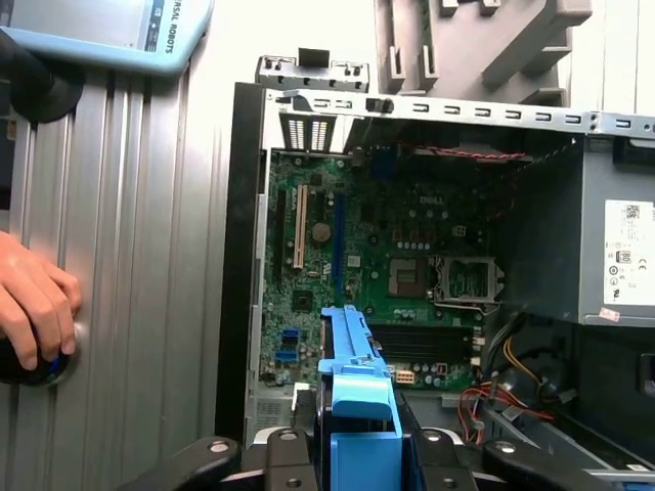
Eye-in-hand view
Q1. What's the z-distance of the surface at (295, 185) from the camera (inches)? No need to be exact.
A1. Roughly 17in

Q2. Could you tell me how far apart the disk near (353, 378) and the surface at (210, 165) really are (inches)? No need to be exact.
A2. Roughly 15in

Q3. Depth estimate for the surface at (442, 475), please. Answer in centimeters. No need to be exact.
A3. Roughly 9cm

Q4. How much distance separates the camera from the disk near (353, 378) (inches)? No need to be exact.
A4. Roughly 5in

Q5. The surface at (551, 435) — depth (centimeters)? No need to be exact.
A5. Roughly 38cm

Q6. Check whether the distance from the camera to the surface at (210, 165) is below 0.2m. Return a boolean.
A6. False

